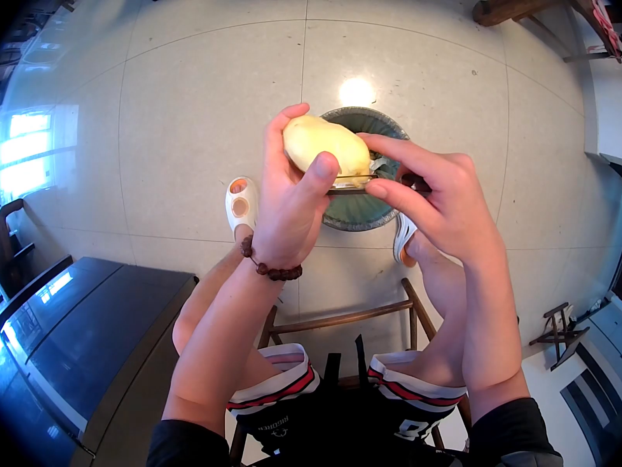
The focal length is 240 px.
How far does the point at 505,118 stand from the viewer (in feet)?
1.957

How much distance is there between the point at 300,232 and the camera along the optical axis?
7.42 inches

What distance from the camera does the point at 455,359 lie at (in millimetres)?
287

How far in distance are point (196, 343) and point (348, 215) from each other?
0.414 metres

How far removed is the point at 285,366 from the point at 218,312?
0.389 m

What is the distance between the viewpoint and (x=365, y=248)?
82.6 cm

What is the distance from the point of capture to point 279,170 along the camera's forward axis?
0.206 meters

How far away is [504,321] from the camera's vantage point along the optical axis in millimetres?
188

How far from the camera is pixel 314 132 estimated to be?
0.612 ft

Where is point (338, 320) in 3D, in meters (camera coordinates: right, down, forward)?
(0.090, 0.292, 0.766)

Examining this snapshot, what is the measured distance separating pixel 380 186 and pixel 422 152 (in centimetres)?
4.4

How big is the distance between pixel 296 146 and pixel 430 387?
0.424 metres

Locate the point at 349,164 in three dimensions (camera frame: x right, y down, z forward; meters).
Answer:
(0.030, -0.054, 0.179)

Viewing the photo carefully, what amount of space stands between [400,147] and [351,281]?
744 mm

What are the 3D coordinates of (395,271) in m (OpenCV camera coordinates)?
(0.317, 0.145, 0.849)

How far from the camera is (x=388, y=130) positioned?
0.458 metres

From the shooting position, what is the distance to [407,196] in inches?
6.83
